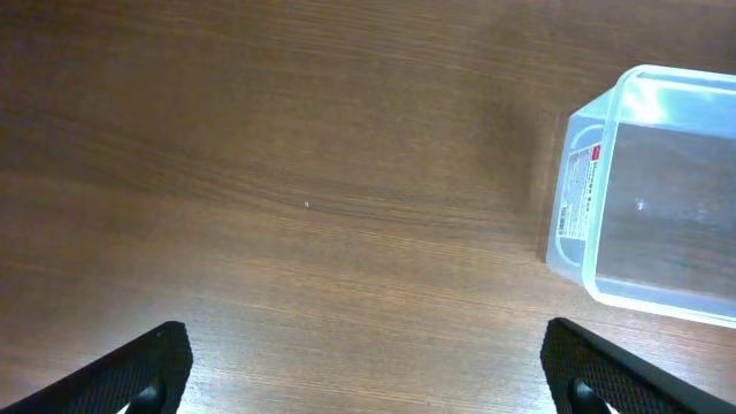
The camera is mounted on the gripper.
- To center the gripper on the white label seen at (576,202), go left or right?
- Right.
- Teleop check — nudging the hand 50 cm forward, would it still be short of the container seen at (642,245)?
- No.
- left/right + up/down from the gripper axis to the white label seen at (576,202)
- Right: 17.7 cm, then down: 6.3 cm.
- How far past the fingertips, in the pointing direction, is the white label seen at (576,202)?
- 21.7 cm.
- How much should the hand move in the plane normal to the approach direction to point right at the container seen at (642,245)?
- Right: 27.7 cm, then down: 12.7 cm.
